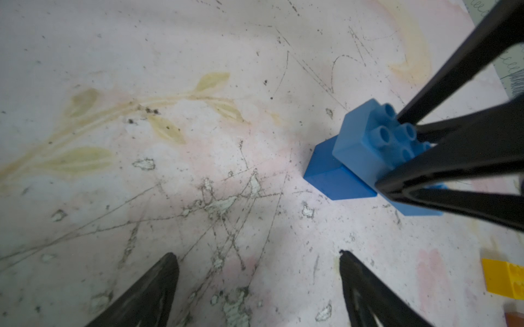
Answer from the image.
Input: Which way is the small light blue brick @ 375,143 from the fingertips, left or right, and how far, in mm? No need to be exact.
Output: 58 mm to the right
Input: Does reaching the dark blue lego brick @ 326,175 mean moving the hand left or right?
Output: Right
Input: In this picture, how far from the camera is the dark blue lego brick @ 326,175, in mm? No need to be exact.
Output: ~125 mm
